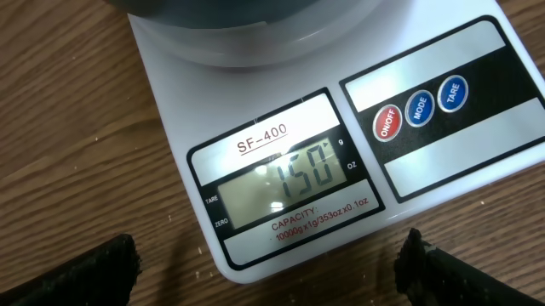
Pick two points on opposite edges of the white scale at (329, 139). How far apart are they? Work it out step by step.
Physical size ≈ 15.0 cm
Opposite edges: (173, 155), (514, 30)
Size in pixels = √((514 - 173)² + (155 - 30)²) = 363 px
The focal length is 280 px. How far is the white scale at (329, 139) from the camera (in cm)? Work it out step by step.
Depth = focal length × physical size / size in pixels = 280 × 15.0 / 363 = 11.6 cm
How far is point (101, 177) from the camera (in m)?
0.148
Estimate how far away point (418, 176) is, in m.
0.109
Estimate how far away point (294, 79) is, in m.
0.120
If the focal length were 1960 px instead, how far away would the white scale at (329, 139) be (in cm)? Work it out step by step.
Depth = focal length × physical size / size in pixels = 1960 × 15.0 / 363 = 81.0 cm
